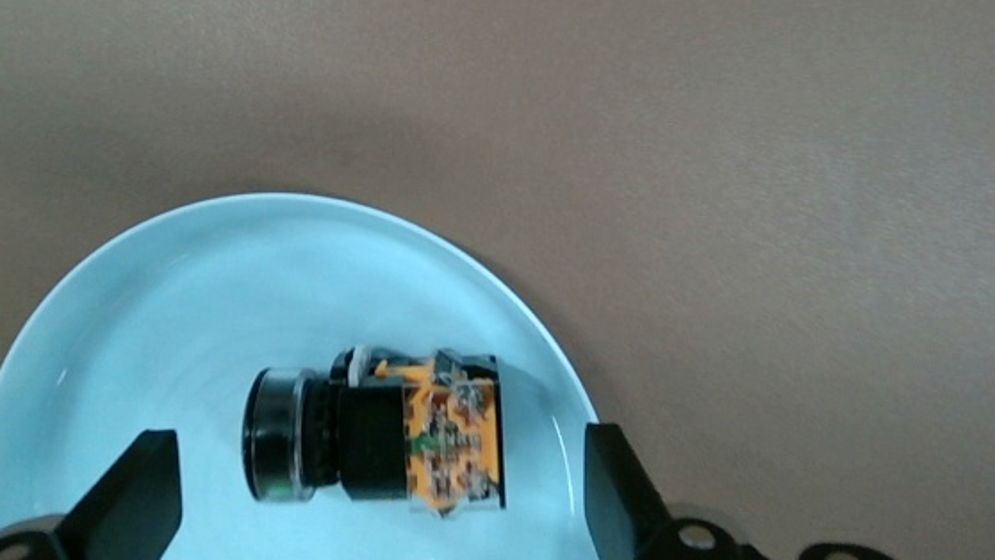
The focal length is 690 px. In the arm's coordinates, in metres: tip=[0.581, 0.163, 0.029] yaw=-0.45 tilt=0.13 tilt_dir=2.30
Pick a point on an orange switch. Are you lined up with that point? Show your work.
Orange switch: pixel (448, 434)
Going straight down, the gripper lands at: (395, 419)
Error right in the picture ≈ 0.013 m
Error up in the picture ≈ -0.004 m
Picture right, in the arm's axes = (cos(yaw), sin(yaw)) = (cos(-0.45), sin(-0.45)) = (0.900, -0.435)
Picture up, in the arm's axes = (-sin(yaw), cos(yaw)) = (0.435, 0.900)
Move = error right · picture right + error up · picture up = 0.013 · (0.900, -0.435) + (-0.004) · (0.435, 0.900) = (0.010, -0.009) m
Goal = tip + move = (0.581, 0.163) + (0.010, -0.009) = (0.591, 0.154) m
Length of the move = √(0.010² + (-0.009)²) = 0.013 m
Lined up (within 0.02 m)? 0.013 < 0.02, so yes
